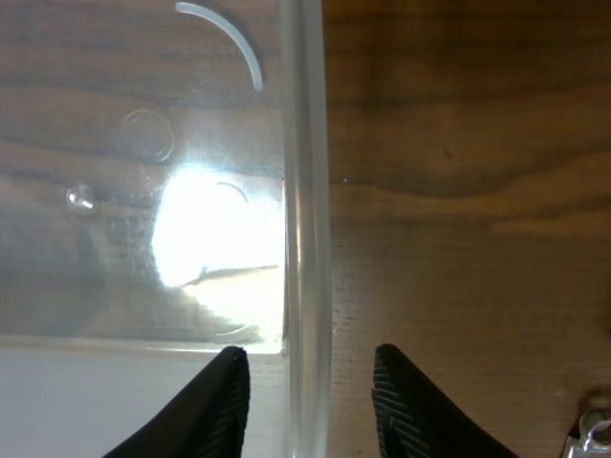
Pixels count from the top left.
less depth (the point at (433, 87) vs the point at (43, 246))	The point at (433, 87).
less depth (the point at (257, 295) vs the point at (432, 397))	The point at (432, 397).
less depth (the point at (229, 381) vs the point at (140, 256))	The point at (229, 381).
